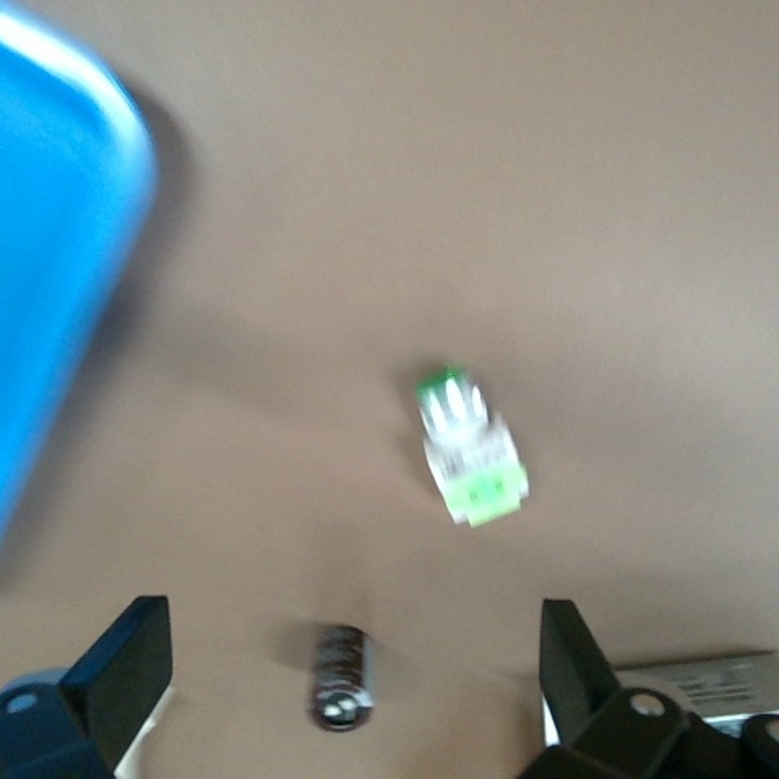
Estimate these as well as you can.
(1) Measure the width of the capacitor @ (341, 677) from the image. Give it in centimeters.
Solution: approx. 2.8 centimeters
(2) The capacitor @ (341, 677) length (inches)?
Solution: approx. 1.9 inches
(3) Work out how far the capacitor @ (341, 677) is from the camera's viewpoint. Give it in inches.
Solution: approx. 11.1 inches
